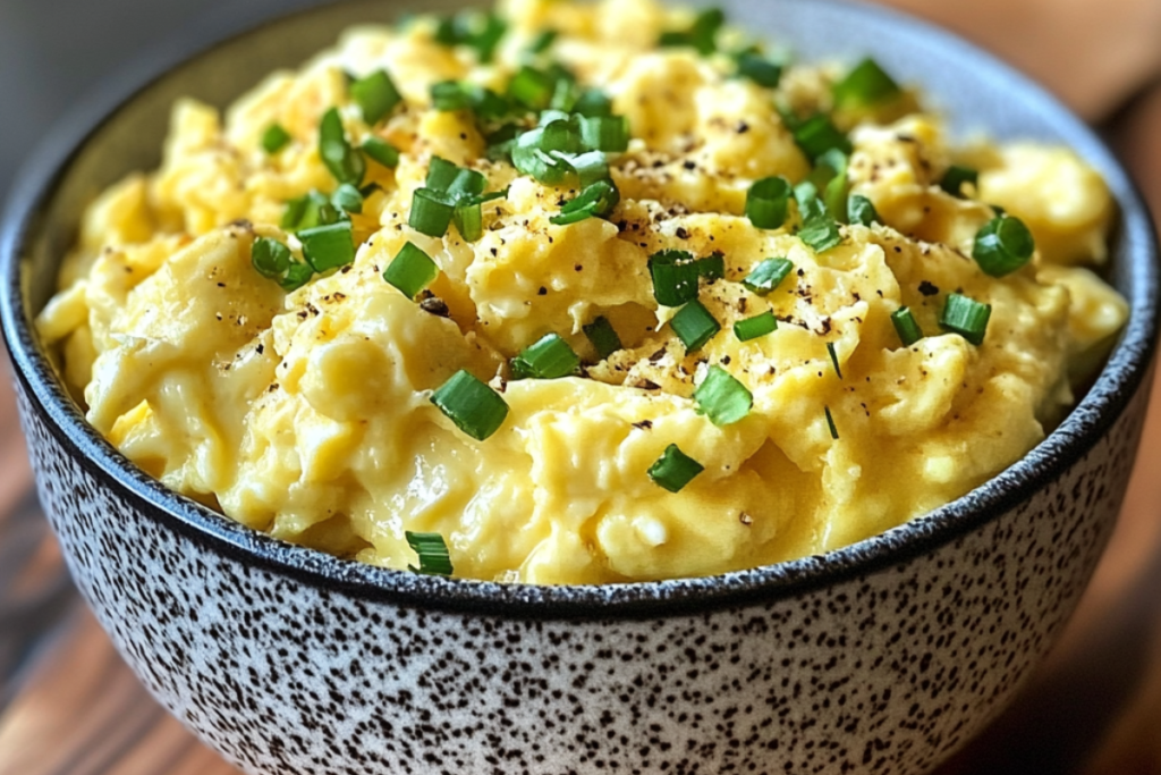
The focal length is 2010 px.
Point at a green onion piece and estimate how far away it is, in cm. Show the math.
Pixel: (339, 150)
Endpoints: (324, 114), (354, 185)
Span in the image = √((354 − 324)² + (185 − 114)²) = 77 px
Actual span ≈ 1.0 cm
Depth = focal length × actual span / span in the image = 2010 × 1.0 / 77 = 26.1 cm
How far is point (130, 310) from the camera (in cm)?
24.4
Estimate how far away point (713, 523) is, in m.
0.22
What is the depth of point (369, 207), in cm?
25.6
